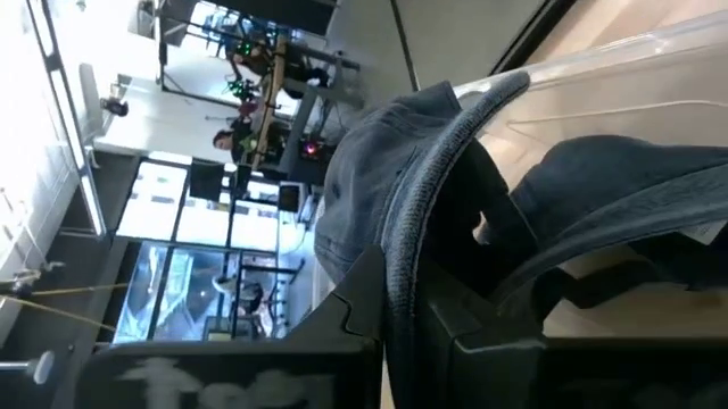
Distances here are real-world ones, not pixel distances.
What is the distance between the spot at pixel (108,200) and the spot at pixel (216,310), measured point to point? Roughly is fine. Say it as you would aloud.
Two hundred four centimetres

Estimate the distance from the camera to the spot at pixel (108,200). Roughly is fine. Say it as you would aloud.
Four hundred eighty-one centimetres

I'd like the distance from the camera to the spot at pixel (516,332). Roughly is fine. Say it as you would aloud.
Six centimetres

